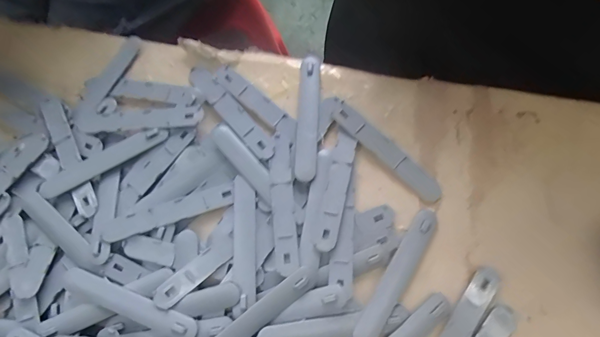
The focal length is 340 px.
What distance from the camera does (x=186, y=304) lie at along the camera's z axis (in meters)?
0.217

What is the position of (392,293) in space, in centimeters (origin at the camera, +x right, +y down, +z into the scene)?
(5.9, 8.0, 21.8)

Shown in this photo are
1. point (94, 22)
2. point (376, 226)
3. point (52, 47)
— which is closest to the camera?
point (376, 226)

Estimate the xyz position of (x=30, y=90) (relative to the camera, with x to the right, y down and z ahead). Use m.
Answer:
(-0.212, -0.062, 0.268)

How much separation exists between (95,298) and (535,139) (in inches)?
12.43

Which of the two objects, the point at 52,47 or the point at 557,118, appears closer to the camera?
the point at 557,118

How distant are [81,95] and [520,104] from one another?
1.074ft

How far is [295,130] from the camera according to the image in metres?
0.244

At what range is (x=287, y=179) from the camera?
0.234 meters

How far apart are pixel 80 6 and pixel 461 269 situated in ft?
1.684

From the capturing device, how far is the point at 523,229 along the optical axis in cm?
22.2

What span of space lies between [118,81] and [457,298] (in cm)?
28.6

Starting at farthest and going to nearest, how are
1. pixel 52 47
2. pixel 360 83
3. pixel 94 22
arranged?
pixel 94 22 → pixel 52 47 → pixel 360 83

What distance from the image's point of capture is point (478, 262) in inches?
8.70

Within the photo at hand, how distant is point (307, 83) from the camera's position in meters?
0.253

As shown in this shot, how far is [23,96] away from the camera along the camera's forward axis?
0.269m

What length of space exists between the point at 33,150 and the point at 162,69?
4.24 inches

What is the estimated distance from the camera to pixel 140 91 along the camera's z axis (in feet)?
0.854

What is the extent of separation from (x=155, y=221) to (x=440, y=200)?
0.193 m

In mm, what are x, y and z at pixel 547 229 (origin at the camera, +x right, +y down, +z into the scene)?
(161, 40, 221)

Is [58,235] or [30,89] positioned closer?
[58,235]

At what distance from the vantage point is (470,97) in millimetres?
242
